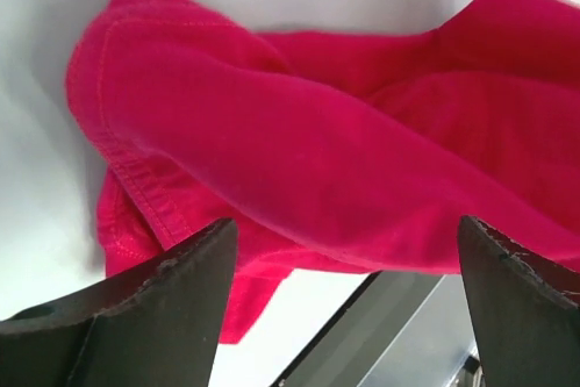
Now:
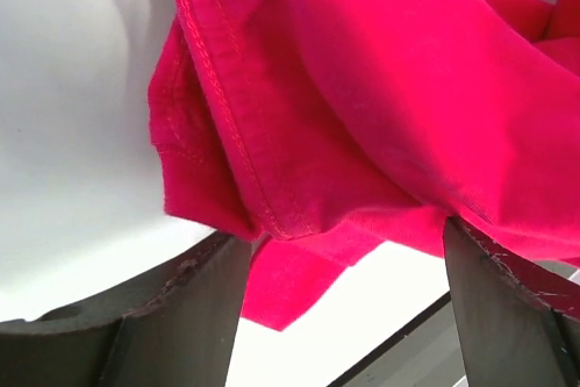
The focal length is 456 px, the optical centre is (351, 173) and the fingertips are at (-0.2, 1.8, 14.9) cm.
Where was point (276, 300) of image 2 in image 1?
[228, 321]
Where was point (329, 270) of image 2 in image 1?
[267, 285]
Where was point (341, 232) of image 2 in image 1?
[258, 266]
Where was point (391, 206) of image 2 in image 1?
[287, 250]
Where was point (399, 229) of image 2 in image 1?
[300, 261]
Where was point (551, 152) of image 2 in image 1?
[408, 201]
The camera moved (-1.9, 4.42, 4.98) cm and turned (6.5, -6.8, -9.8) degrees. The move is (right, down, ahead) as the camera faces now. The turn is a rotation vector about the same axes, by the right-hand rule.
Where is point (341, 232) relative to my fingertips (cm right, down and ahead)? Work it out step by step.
Same point in image 1: (258, 266)
Lens distortion: small
Corrected for the turn = (258, 266) rotated by (-6.5, 6.8, 9.8) degrees = (292, 306)
Parallax in y = 306 − 232 = 74 px
Pixels from centre = 306 − 173 = 133 px
Depth = (focal length × move down − pixels from centre × move ahead) ÷ parallax = (456 × 4.42 − 133 × 4.98) ÷ 74 = (2015.52 − 662.34) ÷ 74 = 1353.18 ÷ 74 = 18.3 cm
Right of the camera = (x − centre x) × depth ÷ focal length = (341 − 351) × 18.3 ÷ 456 = -0.4 cm
Down from the camera = (y − centre y) × depth ÷ focal length = (232 − 173) × 18.3 ÷ 456 = 2.4 cm
Offset = (right, down, depth) − fingertips = (-0.4, 2.4, 18.3) − (-0.2, 1.8, 14.9) = (-0.2, 0.6, 3.4) cm
Would the fingertips close on that exact spot? no
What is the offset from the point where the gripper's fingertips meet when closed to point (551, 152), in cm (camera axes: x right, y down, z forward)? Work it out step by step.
Same point in image 1: (408, 201)
Lens distortion: small
Corrected for the turn = (408, 201) rotated by (-6.5, 6.8, 9.8) degrees = (455, 269)
Parallax in y = 269 − 152 = 117 px
Pixels from centre = 269 − 173 = 96 px
Depth = (focal length × move down − pixels from centre × move ahead) ÷ parallax = (456 × 4.42 − 96 × 4.98) ÷ 117 = (2015.52 − 478.08) ÷ 117 = 1537.44 ÷ 117 = 13.1 cm
Right of the camera = (x − centre x) × depth ÷ focal length = (551 − 351) × 13.1 ÷ 456 = 5.7 cm
Down from the camera = (y − centre y) × depth ÷ focal length = (152 − 173) × 13.1 ÷ 456 = -0.6 cm
Offset = (right, down, depth) − fingertips = (5.7, -0.6, 13.1) − (-0.2, 1.8, 14.9) = (5.9, -2.4, -1.8) cm
Would the fingertips close on that exact spot? no
